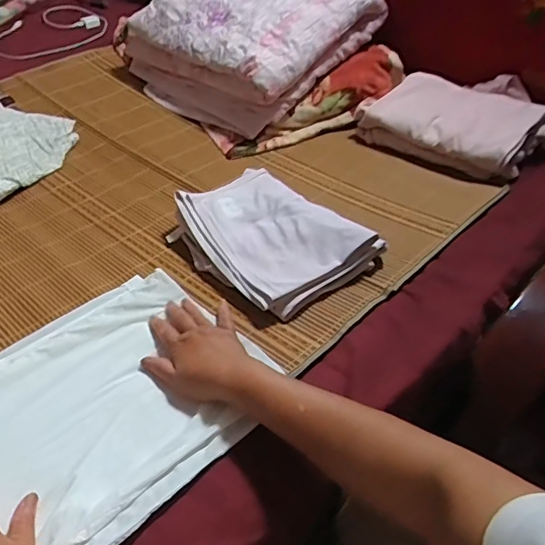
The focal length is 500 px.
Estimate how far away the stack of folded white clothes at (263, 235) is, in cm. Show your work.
Edges: (176, 192), (342, 286)
Actual span: about 28.1 cm
Span in the image = sqrt((342 - 176)^2 + (286 - 192)^2) = 191 px
Distance from the camera = focal length * actual span / span in the image = 500 * 28.1 / 191 = 73.6 cm
